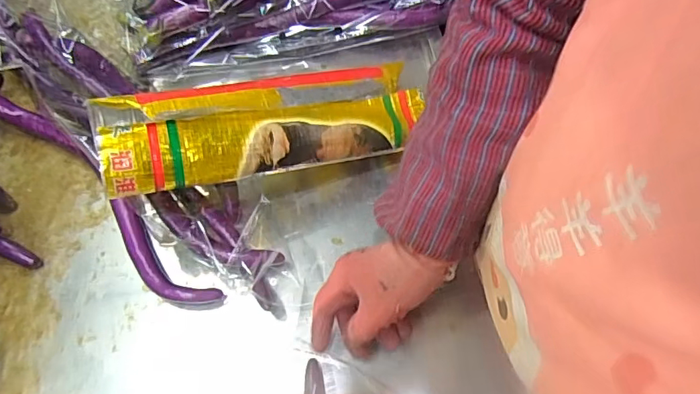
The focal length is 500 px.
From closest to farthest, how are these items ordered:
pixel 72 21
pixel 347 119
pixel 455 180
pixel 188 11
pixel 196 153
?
pixel 455 180
pixel 196 153
pixel 347 119
pixel 188 11
pixel 72 21

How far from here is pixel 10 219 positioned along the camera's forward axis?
0.568m

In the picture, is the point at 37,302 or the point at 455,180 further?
the point at 37,302

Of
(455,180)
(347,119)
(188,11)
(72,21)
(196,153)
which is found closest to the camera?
(455,180)

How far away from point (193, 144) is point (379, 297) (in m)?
0.210

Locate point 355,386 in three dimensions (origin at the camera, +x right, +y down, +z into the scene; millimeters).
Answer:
(5, 182, 484)

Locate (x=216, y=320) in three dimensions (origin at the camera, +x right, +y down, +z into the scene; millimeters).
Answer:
(-141, 132, 536)

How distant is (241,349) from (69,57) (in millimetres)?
401

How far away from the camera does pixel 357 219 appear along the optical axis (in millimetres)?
556

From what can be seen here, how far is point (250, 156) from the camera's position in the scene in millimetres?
465

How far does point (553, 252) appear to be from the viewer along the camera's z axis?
0.234m

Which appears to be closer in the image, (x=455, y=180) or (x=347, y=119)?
(x=455, y=180)

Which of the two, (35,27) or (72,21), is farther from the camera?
(72,21)

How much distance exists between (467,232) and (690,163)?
9.52 inches

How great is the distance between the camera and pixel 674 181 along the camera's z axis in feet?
0.513

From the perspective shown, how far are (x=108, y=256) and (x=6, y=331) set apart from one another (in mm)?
120

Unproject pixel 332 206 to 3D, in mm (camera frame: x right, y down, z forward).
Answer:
(-19, 11, 561)

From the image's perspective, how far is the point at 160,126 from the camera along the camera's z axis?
446 millimetres

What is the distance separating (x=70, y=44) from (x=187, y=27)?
148 millimetres

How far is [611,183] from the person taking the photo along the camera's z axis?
0.599ft

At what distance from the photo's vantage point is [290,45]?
0.620 metres

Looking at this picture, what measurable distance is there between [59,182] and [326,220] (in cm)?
31.4

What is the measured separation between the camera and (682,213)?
156 mm
